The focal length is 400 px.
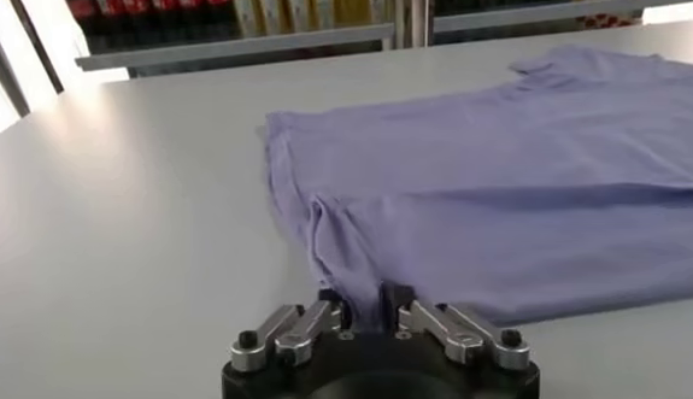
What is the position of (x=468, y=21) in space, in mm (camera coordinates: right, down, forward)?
(347, -507, 1120)

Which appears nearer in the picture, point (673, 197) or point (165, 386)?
point (165, 386)

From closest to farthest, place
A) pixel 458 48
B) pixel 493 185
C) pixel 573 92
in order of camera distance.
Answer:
pixel 493 185
pixel 573 92
pixel 458 48

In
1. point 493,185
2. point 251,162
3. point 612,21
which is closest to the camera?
point 493,185

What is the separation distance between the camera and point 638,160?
0.335 m

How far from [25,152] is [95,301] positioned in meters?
0.295

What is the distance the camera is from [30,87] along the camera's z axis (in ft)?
5.690

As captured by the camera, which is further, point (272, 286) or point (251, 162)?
point (251, 162)

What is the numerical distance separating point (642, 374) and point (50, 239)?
1.342 feet

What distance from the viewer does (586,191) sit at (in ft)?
1.001

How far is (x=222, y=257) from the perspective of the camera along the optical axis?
284 mm

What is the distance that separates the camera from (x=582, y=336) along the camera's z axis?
8.90 inches

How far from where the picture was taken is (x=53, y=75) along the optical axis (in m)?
1.025

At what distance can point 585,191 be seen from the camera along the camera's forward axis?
305mm

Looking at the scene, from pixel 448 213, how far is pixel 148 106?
43.8cm

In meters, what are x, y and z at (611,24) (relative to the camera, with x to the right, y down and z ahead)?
(0.898, -0.591, 1.325)

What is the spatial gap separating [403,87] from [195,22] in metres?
0.822

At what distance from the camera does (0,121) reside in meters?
1.811

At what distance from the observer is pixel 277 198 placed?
33.1 cm

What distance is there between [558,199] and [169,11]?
3.649 ft

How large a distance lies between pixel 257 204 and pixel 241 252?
57mm

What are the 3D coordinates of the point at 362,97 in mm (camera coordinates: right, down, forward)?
(20, -131, 505)

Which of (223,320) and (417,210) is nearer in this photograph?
(223,320)
